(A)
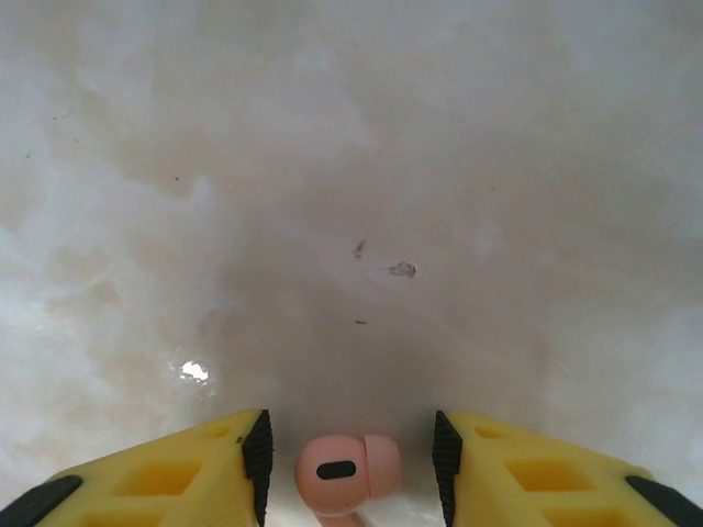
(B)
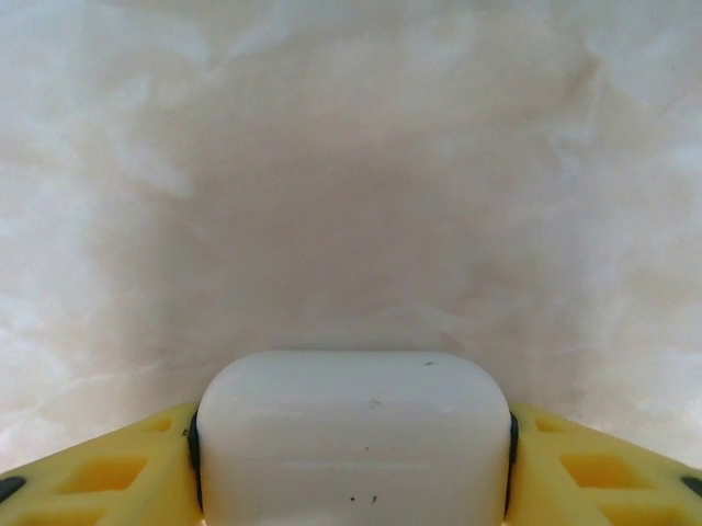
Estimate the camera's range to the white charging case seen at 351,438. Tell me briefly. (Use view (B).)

About 7.3 cm from the camera.

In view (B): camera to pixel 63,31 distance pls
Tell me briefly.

Roughly 8.5 cm from the viewpoint.

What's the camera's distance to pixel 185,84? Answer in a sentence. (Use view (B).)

It's about 8.6 cm away.

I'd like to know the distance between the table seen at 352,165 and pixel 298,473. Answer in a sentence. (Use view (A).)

My estimate is 6.2 cm.

